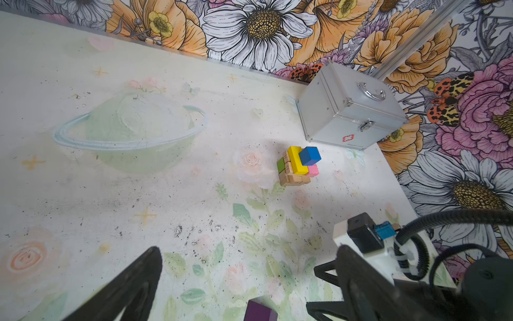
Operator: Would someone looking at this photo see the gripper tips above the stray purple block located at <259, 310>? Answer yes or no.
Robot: Yes.
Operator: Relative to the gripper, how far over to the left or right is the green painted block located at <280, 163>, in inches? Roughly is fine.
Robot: 3 in to the right.
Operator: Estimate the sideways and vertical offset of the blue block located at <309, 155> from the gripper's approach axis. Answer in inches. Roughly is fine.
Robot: 5 in to the right, 3 in down.
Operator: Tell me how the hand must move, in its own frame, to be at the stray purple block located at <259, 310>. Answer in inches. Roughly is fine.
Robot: 1 in to the right, 10 in down, 4 in forward.
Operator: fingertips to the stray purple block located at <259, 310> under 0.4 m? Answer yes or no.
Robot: Yes.
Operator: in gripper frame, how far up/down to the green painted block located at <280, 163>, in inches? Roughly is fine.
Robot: 5 in down.
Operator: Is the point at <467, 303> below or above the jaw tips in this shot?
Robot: Below.
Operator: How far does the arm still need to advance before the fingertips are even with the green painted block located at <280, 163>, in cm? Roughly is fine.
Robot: Roughly 33 cm.
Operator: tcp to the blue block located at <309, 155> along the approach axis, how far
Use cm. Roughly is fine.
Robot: Roughly 28 cm.
